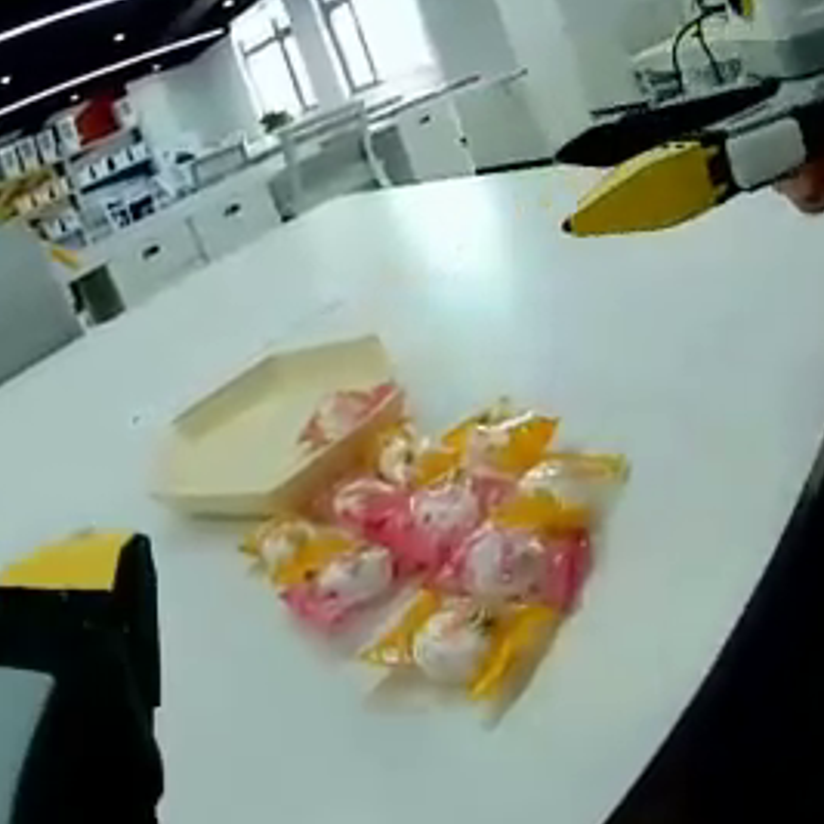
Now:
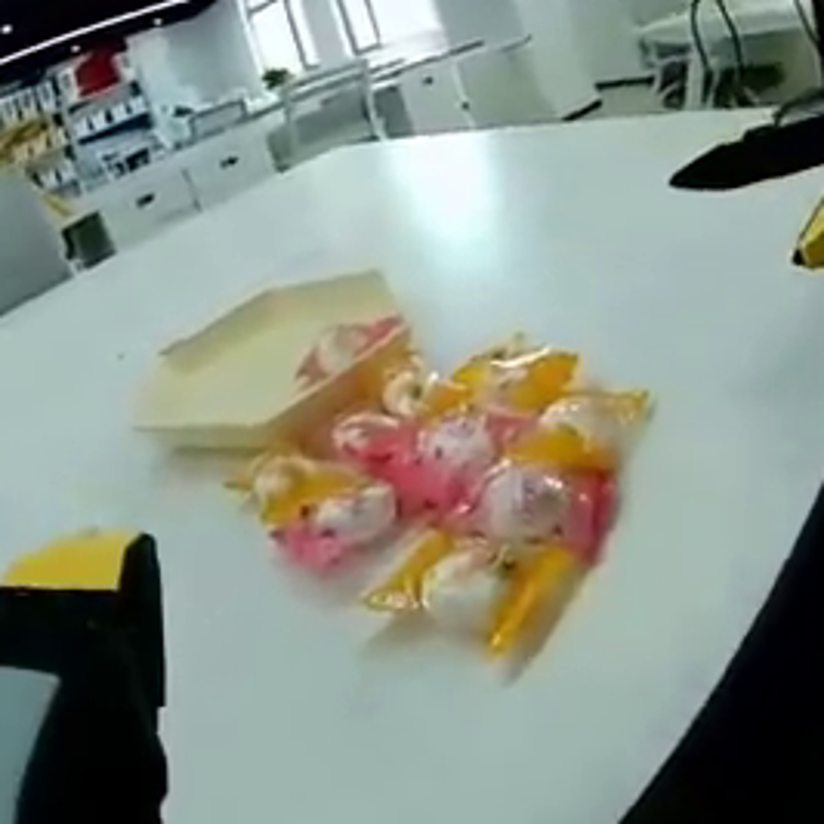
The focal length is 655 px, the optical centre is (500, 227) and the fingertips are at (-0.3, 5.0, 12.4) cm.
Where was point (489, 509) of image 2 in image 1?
[473, 571]
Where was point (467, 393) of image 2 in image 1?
[456, 457]
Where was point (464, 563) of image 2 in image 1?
[450, 620]
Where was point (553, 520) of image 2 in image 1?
[531, 579]
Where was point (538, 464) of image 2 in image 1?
[518, 527]
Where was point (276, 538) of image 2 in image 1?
[284, 599]
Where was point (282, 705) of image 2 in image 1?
[292, 749]
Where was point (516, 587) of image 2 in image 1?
[496, 642]
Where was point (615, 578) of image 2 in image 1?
[589, 628]
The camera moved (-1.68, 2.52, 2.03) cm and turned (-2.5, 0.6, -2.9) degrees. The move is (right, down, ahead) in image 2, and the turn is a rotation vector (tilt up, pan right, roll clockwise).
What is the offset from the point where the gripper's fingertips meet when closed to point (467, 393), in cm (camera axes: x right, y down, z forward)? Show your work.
Same point in image 1: (456, 457)
Lens distortion: too large to triangulate
Depth by eye ≈ 33.5 cm
Right of the camera ≈ -1.7 cm
Down from the camera ≈ 8.7 cm
Offset = (right, down, depth) − fingertips = (-1.7, 8.7, 33.5) − (-0.3, 5.0, 12.4) = (-1.4, 3.7, 21.1) cm
Between the fingers? no
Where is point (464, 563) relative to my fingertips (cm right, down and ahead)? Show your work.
Same point in image 1: (450, 620)
Lens distortion: too large to triangulate
Depth by eye ≈ 21.2 cm
Right of the camera ≈ -1.3 cm
Down from the camera ≈ 12.0 cm
Offset = (right, down, depth) − fingertips = (-1.3, 12.0, 21.2) − (-0.3, 5.0, 12.4) = (-1.0, 7.0, 8.8) cm
Between the fingers? no
